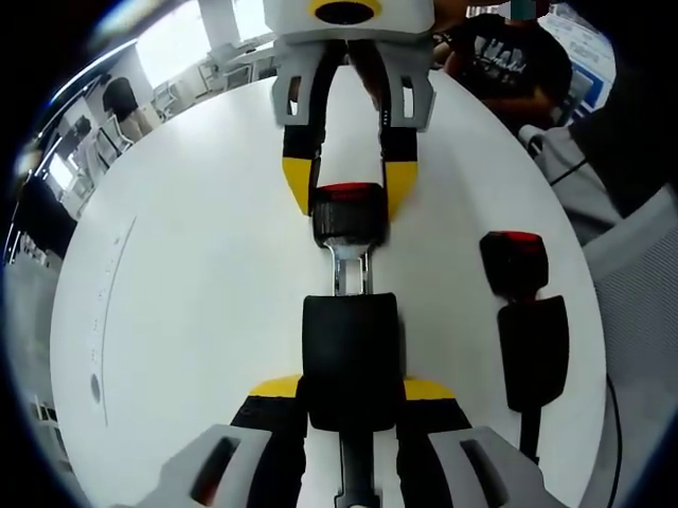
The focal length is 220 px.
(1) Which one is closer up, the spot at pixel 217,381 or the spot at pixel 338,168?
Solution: the spot at pixel 217,381
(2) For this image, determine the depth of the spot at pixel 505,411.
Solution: approximately 10.5 centimeters
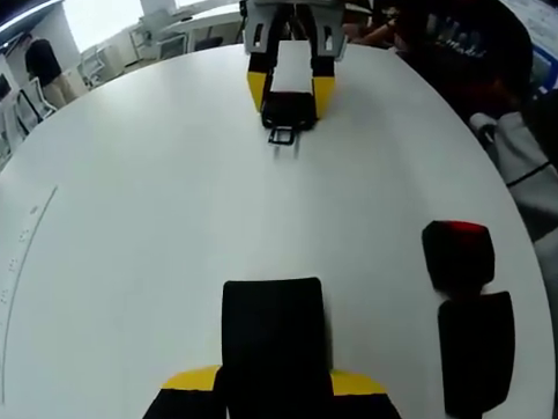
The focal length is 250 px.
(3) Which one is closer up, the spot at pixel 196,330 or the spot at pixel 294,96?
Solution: the spot at pixel 196,330
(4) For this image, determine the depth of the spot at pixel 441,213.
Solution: approximately 17.6 centimeters
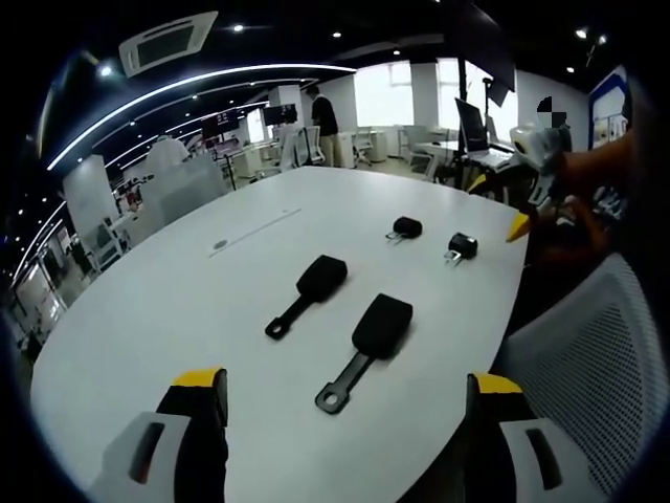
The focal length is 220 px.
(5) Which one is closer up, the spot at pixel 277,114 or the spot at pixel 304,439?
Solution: the spot at pixel 304,439
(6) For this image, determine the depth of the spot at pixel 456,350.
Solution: approximately 23.1 centimeters
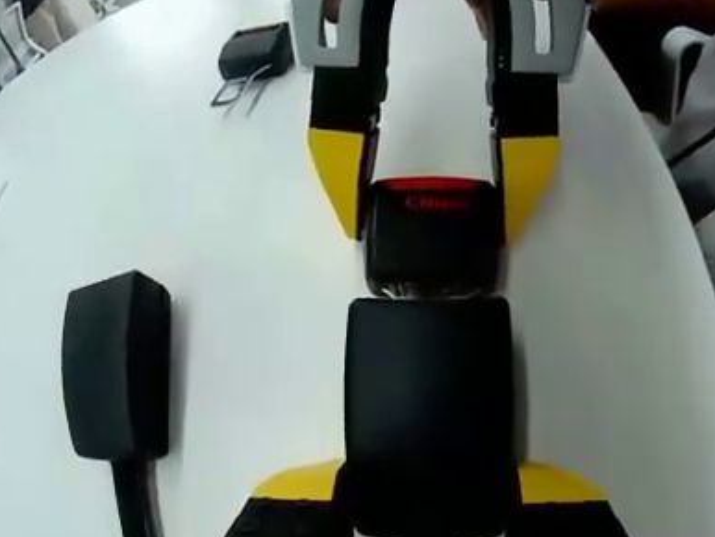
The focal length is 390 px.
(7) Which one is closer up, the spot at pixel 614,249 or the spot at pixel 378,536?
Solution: the spot at pixel 378,536
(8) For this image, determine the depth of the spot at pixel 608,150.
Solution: approximately 17.0 centimeters
